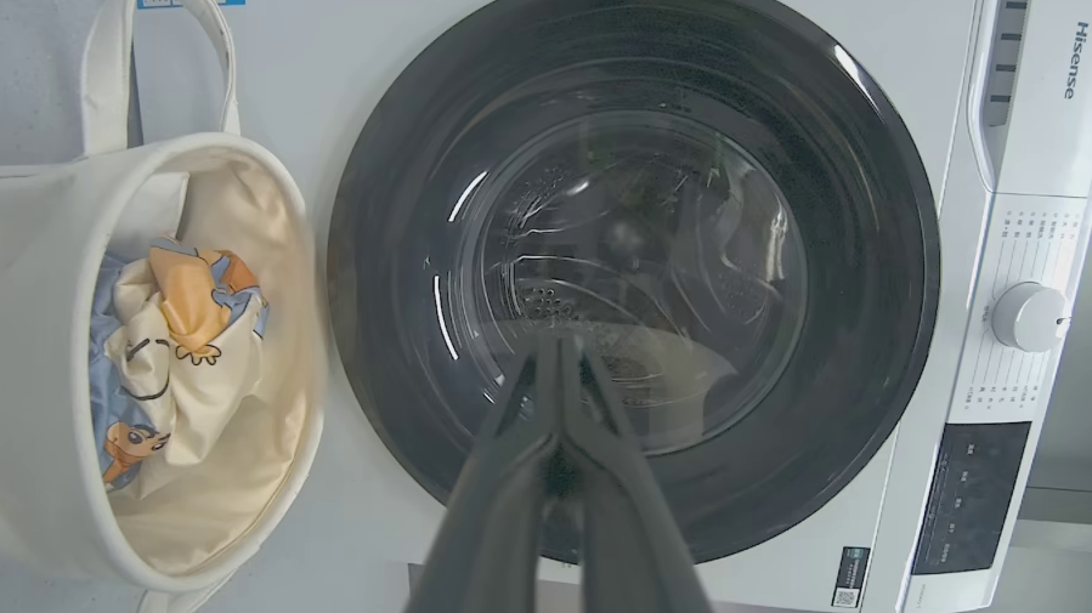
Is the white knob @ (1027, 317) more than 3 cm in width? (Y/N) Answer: Y.
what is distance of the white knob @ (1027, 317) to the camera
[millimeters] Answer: Around 469 mm.
